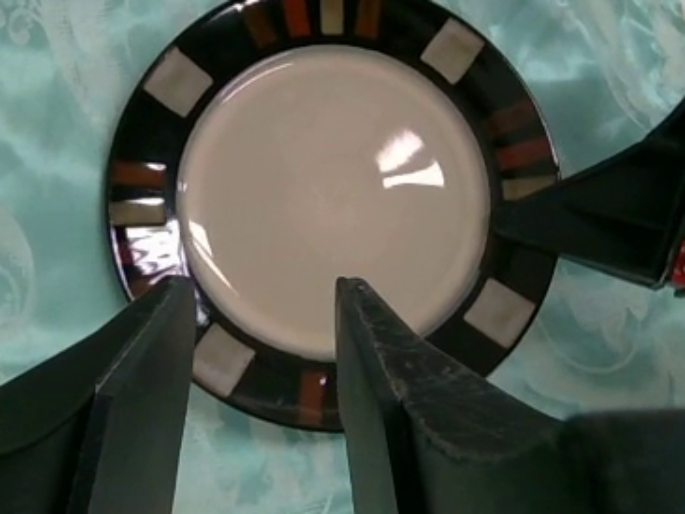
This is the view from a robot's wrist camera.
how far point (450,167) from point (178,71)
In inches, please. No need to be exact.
6 inches
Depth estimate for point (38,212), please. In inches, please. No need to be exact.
13 inches
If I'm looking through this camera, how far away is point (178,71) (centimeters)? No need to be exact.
35 centimeters
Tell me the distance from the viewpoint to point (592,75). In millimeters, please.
466 millimeters
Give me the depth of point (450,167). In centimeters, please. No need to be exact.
40 centimeters
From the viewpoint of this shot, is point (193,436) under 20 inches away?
Yes
